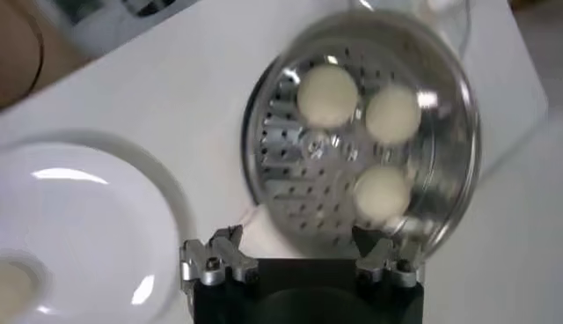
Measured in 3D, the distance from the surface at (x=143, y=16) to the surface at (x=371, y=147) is 85.8cm.
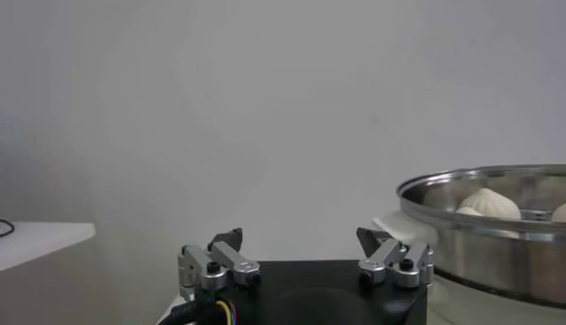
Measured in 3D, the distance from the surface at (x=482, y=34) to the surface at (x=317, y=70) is 35.7cm.
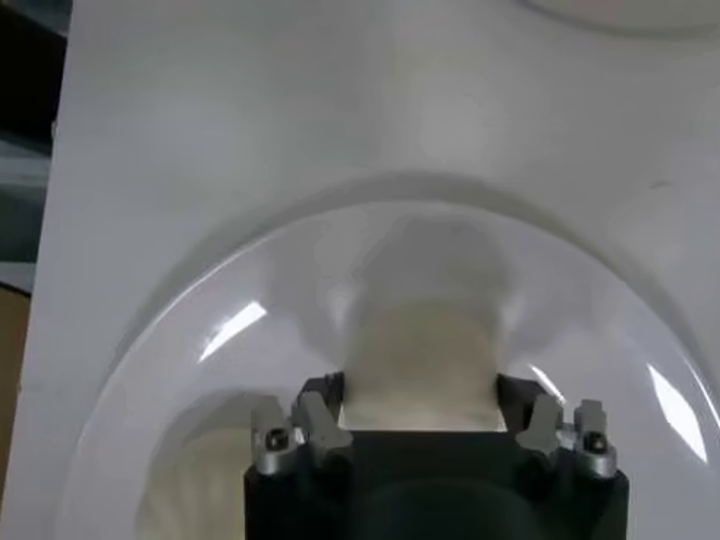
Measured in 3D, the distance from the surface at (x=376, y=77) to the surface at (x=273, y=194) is 8.5cm.
